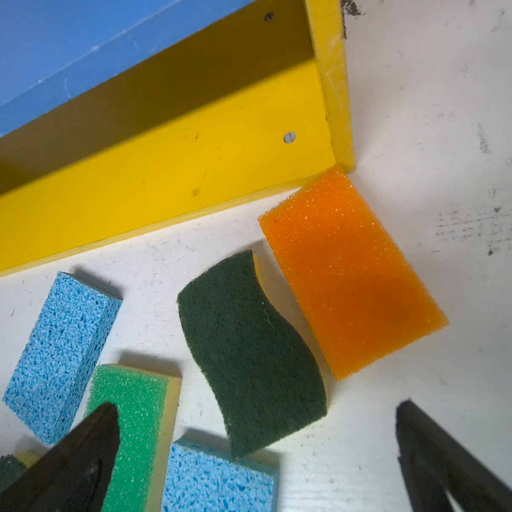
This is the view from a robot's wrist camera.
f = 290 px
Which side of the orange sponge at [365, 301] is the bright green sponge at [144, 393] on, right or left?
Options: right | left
left
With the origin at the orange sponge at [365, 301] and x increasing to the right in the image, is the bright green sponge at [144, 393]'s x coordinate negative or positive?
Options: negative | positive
negative
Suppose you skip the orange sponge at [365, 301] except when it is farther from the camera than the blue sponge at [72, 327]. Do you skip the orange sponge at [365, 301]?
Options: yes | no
yes
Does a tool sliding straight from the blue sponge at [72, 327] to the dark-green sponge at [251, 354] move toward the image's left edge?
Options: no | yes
no
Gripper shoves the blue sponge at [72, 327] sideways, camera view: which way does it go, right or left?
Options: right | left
left
